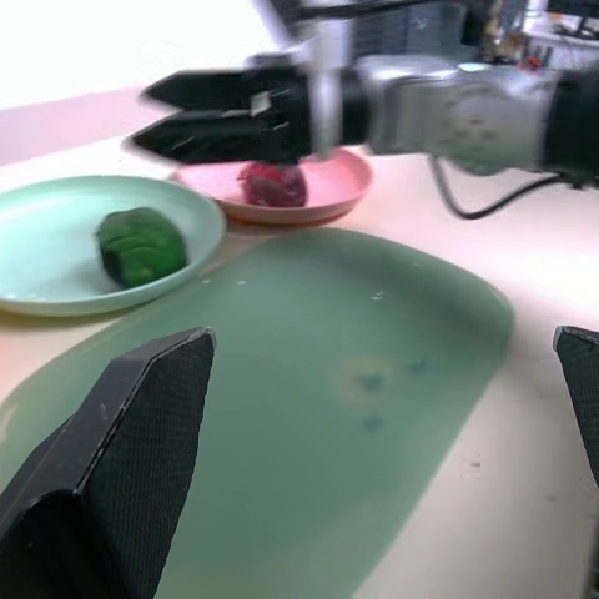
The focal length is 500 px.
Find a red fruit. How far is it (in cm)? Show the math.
Pixel: (273, 186)
Edge pixels: (240, 185), (306, 185)
Apparent span = 306 − 240 = 66 px
Real span ≈ 5.7 cm
Distance = focal length × real span / apparent span = 500 × 5.7 / 66 = 43.2 cm
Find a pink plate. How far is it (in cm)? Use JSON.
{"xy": [343, 189], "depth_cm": 49.7}
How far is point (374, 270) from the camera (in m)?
0.380
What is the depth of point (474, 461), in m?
0.245
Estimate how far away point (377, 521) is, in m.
0.213
